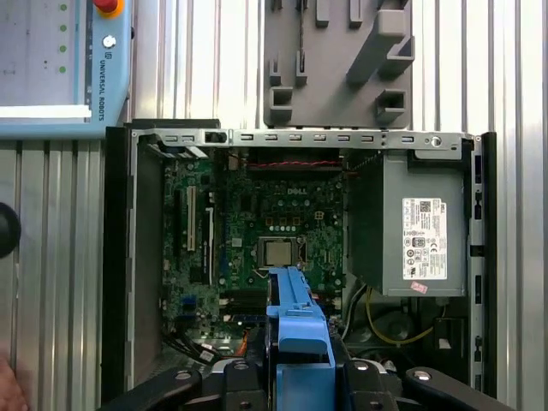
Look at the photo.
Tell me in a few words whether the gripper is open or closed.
It looks closed.
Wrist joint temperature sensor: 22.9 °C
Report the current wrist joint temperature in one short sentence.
The wrist joint temperature is 22.9 °C.
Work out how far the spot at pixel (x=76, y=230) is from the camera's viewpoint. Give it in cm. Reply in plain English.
In this image, the depth of the spot at pixel (x=76, y=230) is roughly 47 centimeters.
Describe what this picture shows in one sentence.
A gripper with blue fingers reaches over an open desktop computer case on a ribbed metal surface, with a grey fixture behind it and part of a control pendant at the top left.
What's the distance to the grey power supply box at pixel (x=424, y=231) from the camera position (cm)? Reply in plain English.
The grey power supply box at pixel (x=424, y=231) is at a depth of 32 centimeters.
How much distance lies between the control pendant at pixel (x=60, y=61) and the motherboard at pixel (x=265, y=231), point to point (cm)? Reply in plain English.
A string stretched from the control pendant at pixel (x=60, y=61) to the motherboard at pixel (x=265, y=231) would measure 35 centimeters.
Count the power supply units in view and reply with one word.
One
